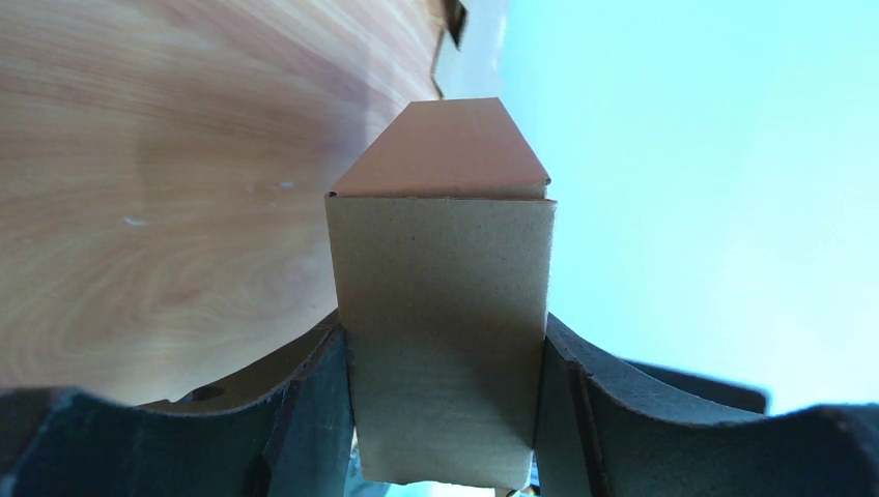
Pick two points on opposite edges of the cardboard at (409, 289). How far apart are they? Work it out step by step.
Physical size ≈ 5.0 cm
Edges: (337, 286), (545, 296)
Apparent size = √((545 - 337)² + (296 - 286)²) = 208 px
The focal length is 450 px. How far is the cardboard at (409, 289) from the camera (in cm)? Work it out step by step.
Distance = focal length × physical size / apparent size = 450 × 5.0 / 208 = 10.8 cm
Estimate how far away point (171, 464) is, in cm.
4.8
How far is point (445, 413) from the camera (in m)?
0.122
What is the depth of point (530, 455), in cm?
12.7
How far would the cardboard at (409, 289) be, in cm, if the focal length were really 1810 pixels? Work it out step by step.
Distance = focal length × physical size / apparent size = 1810 × 5.0 / 208 = 43.5 cm
